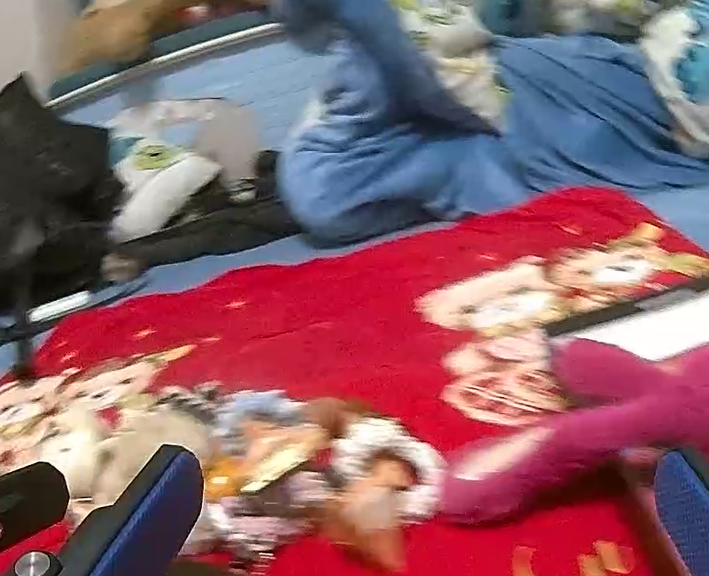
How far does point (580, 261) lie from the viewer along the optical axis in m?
0.54

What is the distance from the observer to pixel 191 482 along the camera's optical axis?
0.351 ft

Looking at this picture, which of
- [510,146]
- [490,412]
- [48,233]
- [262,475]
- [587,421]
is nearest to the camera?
[587,421]

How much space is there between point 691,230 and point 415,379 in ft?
1.35

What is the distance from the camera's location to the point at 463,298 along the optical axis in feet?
1.79

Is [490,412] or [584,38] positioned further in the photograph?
[584,38]

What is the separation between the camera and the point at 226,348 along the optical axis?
59.3 centimetres

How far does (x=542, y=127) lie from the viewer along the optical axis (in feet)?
2.78

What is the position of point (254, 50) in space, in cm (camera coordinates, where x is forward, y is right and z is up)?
(127.6, -27.0, 60.7)

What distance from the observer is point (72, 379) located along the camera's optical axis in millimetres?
592

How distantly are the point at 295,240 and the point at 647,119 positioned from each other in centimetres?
68.7

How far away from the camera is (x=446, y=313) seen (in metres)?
0.53

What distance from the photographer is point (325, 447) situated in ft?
1.07

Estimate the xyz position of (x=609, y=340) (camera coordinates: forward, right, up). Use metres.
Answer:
(0.357, 0.184, -0.038)

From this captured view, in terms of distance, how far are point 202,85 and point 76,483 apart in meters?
1.22

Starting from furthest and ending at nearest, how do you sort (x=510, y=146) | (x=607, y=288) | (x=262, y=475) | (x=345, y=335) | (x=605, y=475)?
1. (x=510, y=146)
2. (x=345, y=335)
3. (x=607, y=288)
4. (x=262, y=475)
5. (x=605, y=475)

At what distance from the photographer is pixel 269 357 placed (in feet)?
1.78

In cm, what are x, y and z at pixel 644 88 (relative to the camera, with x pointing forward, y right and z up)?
(79.4, 49.7, 35.4)

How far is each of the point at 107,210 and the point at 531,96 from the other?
958 millimetres

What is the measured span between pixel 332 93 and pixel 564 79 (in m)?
0.41

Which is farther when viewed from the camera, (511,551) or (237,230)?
(237,230)

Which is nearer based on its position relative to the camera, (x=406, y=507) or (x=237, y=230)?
(x=406, y=507)

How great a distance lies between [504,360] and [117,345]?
503 mm
